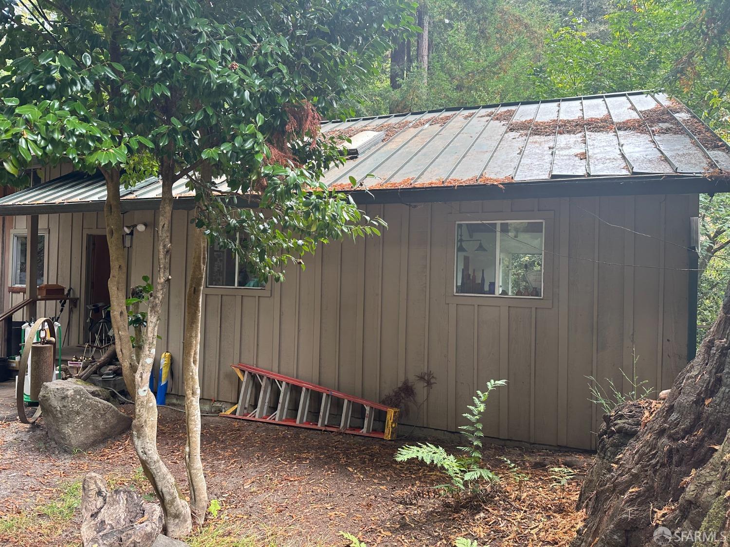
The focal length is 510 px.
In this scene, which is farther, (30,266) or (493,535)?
(30,266)

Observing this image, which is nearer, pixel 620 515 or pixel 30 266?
pixel 620 515

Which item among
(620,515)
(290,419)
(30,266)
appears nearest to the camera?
(620,515)

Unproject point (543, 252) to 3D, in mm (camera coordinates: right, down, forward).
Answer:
(1902, -223, 5473)

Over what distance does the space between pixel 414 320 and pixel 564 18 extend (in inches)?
527

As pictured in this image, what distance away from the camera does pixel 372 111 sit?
14.9 metres

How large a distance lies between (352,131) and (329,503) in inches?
241

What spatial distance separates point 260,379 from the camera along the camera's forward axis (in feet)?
22.7

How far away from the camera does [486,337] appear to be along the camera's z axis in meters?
5.68

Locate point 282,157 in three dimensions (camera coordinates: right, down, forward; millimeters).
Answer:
(-597, -847, 3736)

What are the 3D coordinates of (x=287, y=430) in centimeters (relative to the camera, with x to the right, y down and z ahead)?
(-94, 192, 628)

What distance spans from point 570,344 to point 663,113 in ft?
11.1

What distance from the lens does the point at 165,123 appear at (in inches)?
146

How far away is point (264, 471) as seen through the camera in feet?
16.3

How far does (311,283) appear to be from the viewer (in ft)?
21.9

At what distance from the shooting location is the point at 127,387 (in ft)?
12.3

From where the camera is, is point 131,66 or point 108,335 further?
point 108,335

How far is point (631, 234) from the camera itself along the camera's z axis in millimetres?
5113

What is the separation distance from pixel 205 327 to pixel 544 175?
16.5 feet

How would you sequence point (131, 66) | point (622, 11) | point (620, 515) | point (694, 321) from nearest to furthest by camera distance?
point (620, 515) < point (131, 66) < point (694, 321) < point (622, 11)

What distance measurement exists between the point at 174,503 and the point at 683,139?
5.80 m

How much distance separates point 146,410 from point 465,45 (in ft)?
45.5

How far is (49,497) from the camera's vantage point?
173 inches
